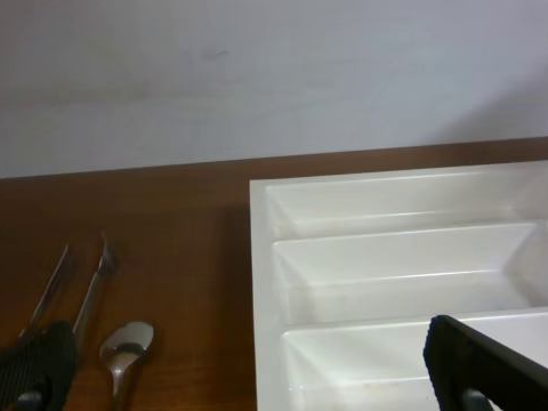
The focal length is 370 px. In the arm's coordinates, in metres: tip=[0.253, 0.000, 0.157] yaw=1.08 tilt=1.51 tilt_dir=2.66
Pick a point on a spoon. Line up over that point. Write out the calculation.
Spoon: pixel (127, 344)
Spot straight below the gripper: below the picture
Gap right in the picture ≈ -0.117 m
Gap up in the picture ≈ 0.142 m
Picture right, in the arm's axes = (cos(yaw), sin(yaw)) = (cos(1.08), sin(1.08)) = (0.471, 0.882)
Picture up, in the arm's axes = (-sin(yaw), cos(yaw)) = (-0.882, 0.471)
Move = gap right × picture right + gap up × picture up = -0.117 × (0.471, 0.882) + 0.142 × (-0.882, 0.471) = (-0.180, -0.036) m
Goal = tip + move = (0.253, 0.000) + (-0.180, -0.036) = (0.073, -0.036) m
Distance to move = √((-0.180)² + (-0.036)²) = 0.184 m
Lined up already (within 0.02 m)? 0.184 ≥ 0.02, so no
